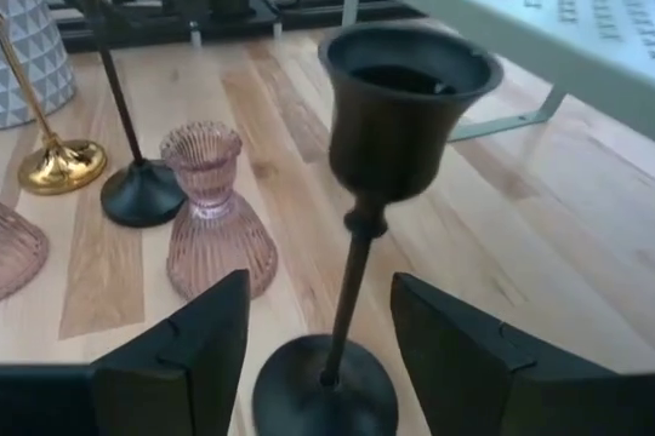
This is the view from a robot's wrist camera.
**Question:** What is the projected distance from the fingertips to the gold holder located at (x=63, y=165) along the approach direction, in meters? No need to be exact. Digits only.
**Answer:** 0.20

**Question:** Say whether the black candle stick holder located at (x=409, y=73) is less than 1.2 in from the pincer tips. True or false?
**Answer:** false

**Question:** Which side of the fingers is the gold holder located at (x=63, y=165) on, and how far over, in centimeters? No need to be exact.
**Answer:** 18 left

